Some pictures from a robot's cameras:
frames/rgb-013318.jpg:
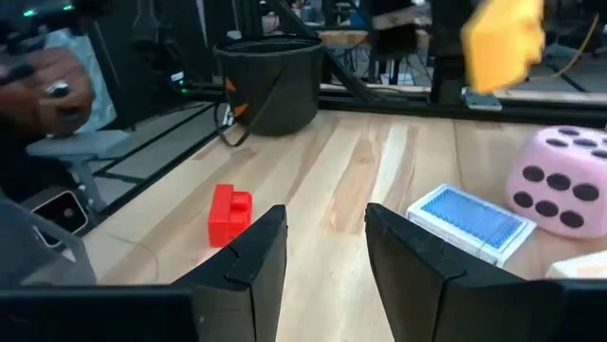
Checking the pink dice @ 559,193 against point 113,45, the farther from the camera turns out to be point 113,45.
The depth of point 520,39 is 14.4 cm.
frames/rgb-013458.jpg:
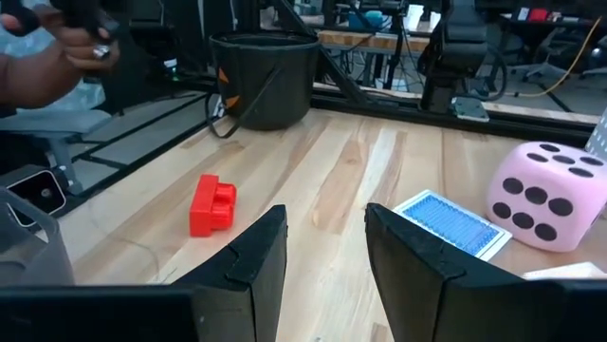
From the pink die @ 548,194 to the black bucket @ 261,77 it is 35.4 cm.
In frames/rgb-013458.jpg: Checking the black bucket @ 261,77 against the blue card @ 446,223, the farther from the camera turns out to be the black bucket.
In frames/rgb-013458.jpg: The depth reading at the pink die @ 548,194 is 26.4 cm.
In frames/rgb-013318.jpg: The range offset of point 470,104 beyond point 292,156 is 7.5 cm.
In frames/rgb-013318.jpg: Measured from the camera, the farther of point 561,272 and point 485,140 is point 485,140.
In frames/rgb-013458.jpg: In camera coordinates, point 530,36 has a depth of 323.7 cm.
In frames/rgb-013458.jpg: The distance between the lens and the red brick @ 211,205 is 28.8 cm.
